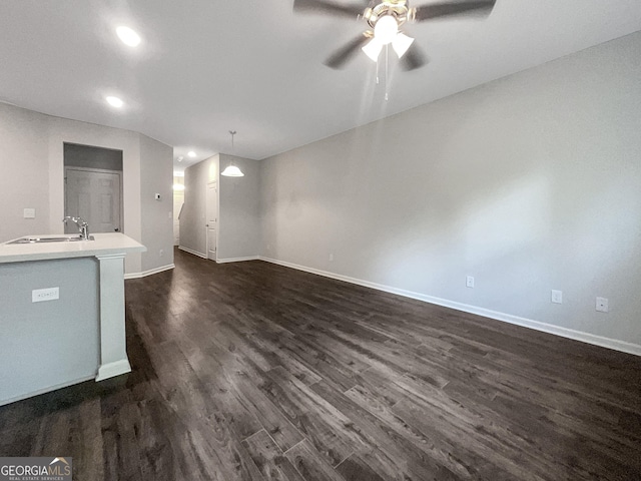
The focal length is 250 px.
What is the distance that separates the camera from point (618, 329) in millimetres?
2230

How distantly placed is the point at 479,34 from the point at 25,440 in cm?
405

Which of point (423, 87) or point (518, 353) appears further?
point (423, 87)

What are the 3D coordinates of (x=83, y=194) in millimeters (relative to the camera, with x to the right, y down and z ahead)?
(-4549, -875, 4758)

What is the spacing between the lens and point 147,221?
475 cm

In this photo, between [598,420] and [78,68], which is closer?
[598,420]

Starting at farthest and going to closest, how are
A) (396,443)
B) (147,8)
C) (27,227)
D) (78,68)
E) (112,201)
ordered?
(112,201) → (27,227) → (78,68) → (147,8) → (396,443)

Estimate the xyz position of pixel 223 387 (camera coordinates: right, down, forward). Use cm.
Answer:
(-65, 99, 167)

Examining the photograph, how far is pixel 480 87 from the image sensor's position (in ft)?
9.70

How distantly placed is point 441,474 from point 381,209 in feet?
10.9

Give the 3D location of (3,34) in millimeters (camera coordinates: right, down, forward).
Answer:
(-2744, -1782, 2145)

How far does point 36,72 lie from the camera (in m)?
2.71

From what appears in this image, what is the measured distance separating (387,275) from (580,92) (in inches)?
114

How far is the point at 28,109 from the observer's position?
3617 mm

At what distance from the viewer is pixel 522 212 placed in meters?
2.70

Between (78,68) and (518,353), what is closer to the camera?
(518,353)

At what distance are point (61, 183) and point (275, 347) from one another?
4.51 meters

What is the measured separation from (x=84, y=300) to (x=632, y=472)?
10.4ft

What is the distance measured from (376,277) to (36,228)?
211 inches

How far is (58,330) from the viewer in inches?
63.5

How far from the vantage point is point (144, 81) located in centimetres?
288

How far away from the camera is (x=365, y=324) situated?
2.75 metres

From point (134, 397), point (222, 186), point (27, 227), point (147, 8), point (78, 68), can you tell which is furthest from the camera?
point (222, 186)
